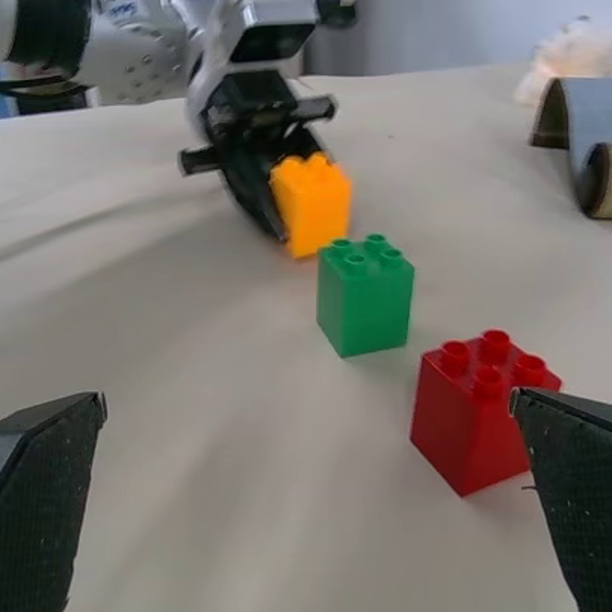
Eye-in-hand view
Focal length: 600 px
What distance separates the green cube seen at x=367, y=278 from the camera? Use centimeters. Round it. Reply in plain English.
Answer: Close to 24 centimeters.
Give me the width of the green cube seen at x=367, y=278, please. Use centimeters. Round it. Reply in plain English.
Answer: Something like 4 centimeters.
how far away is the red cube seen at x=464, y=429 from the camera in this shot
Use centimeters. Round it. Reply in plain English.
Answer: Estimated at 18 centimeters.
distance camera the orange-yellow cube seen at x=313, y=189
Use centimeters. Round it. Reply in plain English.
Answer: Looks like 30 centimeters.
